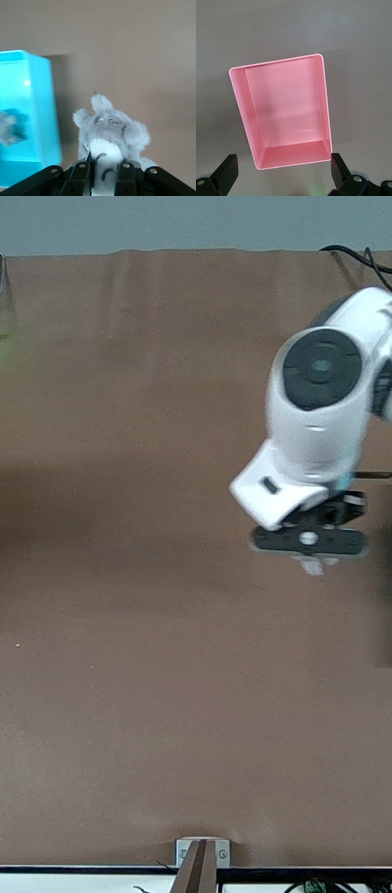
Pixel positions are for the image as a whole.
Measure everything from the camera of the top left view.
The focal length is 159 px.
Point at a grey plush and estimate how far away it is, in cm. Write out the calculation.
Position in the image: (0, 128)
Opposite edges: (3, 111), (3, 144)
Apparent size = 144 - 111 = 33 px
Actual size ~ 9.0 cm
Distance from the camera = focal length * actual size / apparent size = 159 * 9.0 / 33 = 43.4 cm
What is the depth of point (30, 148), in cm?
47.3
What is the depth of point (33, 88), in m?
0.340
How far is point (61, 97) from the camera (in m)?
0.429
